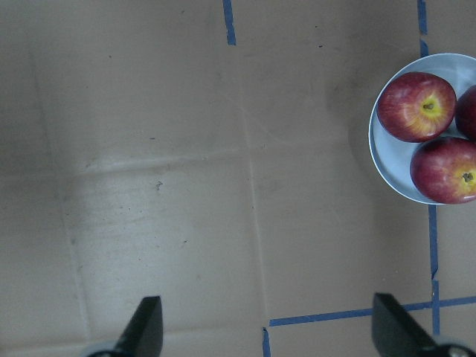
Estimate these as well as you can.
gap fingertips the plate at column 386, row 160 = 33.8 cm
